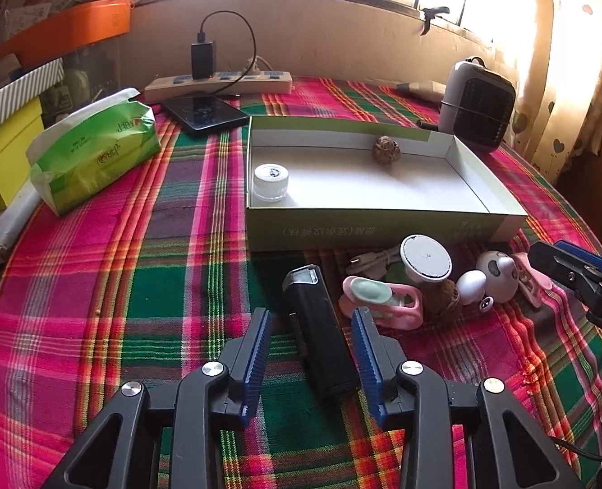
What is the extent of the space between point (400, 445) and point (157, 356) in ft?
0.433

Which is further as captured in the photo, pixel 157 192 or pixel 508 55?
pixel 508 55

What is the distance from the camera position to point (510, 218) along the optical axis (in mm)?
187

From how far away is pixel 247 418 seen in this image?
0.067m

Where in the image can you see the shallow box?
(383, 209)

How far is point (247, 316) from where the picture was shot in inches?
5.85

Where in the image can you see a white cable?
(370,260)

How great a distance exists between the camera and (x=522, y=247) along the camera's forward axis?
21.1 centimetres

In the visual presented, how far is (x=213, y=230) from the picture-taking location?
0.189 meters

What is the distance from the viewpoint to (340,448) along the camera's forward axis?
0.103 metres

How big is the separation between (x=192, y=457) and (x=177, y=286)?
124mm

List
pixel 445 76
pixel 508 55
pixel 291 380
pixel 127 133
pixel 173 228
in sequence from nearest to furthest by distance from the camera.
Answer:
pixel 291 380
pixel 173 228
pixel 127 133
pixel 508 55
pixel 445 76

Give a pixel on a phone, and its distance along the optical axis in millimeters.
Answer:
(205, 114), 310 millimeters

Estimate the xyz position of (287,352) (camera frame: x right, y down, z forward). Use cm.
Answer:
(-0.7, 5.6, 13.6)

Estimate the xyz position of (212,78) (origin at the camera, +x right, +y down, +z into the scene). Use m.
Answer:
(-0.153, -0.281, 0.394)

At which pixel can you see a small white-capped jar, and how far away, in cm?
(271, 182), 19.8 cm

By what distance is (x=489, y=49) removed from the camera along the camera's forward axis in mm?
498

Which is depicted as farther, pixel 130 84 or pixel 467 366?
pixel 130 84

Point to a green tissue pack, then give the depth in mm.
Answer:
(95, 150), 195 mm

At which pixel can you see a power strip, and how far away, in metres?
(219, 81), 0.383 metres

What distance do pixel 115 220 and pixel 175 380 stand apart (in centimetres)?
14.1

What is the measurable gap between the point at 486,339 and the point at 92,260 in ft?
0.906

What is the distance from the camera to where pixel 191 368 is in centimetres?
12.4
